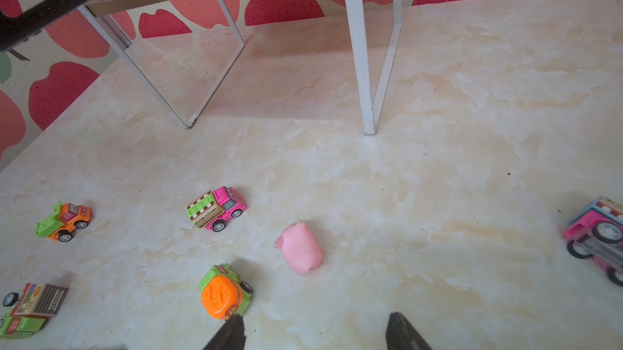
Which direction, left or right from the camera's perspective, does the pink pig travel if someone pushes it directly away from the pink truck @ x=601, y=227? left
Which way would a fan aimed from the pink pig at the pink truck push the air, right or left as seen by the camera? right
